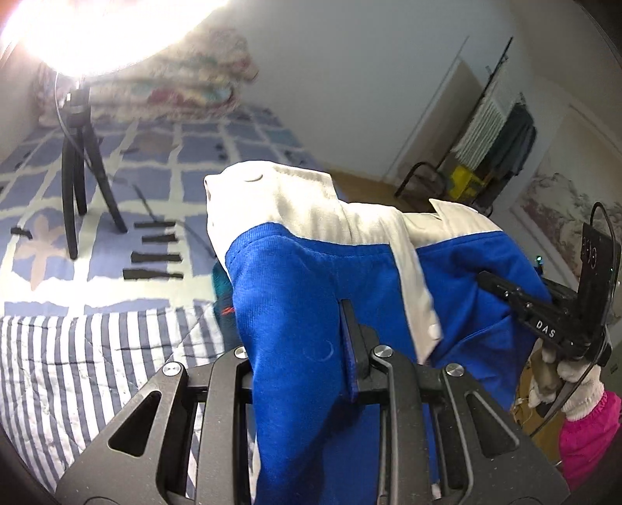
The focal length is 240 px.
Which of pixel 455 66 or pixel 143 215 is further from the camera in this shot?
pixel 455 66

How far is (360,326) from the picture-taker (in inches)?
3.69

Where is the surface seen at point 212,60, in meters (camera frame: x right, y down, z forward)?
(-0.278, -0.524, 0.478)

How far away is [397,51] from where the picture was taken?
954mm

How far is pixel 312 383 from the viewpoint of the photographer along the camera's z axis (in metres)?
0.069

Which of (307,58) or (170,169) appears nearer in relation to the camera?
(170,169)

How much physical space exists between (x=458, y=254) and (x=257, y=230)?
174mm

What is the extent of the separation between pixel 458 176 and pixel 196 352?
2203mm

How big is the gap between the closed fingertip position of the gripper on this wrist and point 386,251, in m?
0.062

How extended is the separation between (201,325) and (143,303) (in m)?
0.074

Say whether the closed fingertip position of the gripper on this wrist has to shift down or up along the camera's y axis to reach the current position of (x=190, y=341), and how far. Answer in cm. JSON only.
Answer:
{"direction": "down", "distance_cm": 6.2}

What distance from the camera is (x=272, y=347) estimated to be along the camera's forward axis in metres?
0.073

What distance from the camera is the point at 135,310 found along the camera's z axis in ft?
0.659

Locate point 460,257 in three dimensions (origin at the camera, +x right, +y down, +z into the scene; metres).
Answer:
(0.132, 0.010, 0.184)

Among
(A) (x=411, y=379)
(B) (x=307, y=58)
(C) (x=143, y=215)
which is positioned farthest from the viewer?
(B) (x=307, y=58)

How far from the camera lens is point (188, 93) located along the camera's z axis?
535 millimetres

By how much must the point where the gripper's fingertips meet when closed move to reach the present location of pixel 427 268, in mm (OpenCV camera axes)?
(95, -17, 49)

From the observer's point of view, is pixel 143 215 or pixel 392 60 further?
pixel 392 60

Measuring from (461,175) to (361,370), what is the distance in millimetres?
2203

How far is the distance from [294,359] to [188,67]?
753 millimetres

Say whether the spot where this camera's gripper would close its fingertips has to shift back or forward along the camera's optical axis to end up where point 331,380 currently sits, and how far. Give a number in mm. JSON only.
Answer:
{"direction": "back", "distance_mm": 57}

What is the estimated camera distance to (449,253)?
183 millimetres

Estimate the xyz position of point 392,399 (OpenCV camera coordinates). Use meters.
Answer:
(0.023, 0.044, 0.055)

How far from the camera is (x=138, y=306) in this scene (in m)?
0.206

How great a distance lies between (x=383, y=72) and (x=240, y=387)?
1482mm

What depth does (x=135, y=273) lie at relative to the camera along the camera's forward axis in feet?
0.763

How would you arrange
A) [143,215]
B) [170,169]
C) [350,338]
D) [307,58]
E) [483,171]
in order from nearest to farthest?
[350,338]
[143,215]
[170,169]
[307,58]
[483,171]
